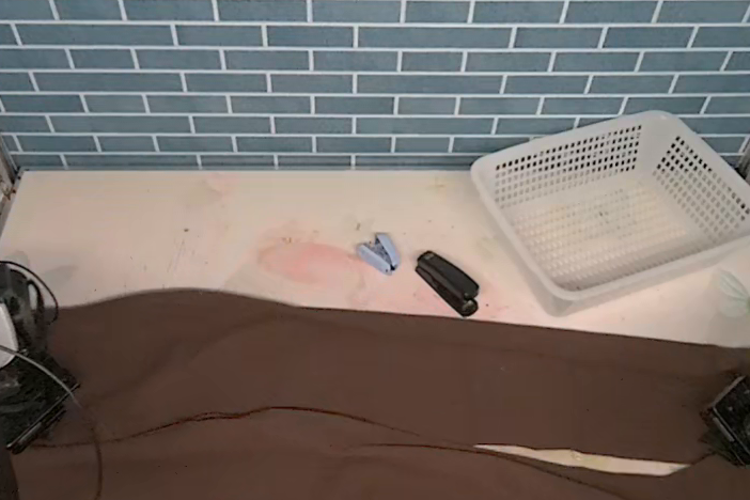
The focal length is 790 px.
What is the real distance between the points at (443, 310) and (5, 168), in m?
0.725
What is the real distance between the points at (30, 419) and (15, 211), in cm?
44.4
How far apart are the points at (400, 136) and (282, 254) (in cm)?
26.9
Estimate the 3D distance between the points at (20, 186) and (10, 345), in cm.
59.4
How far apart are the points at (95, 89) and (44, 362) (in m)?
0.445
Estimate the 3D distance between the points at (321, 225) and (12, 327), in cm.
52.7
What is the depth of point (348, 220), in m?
1.171
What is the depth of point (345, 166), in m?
1.266
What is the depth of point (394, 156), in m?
1.259
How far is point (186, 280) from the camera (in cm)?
111.5
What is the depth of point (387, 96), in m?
1.161
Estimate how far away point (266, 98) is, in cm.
116.4
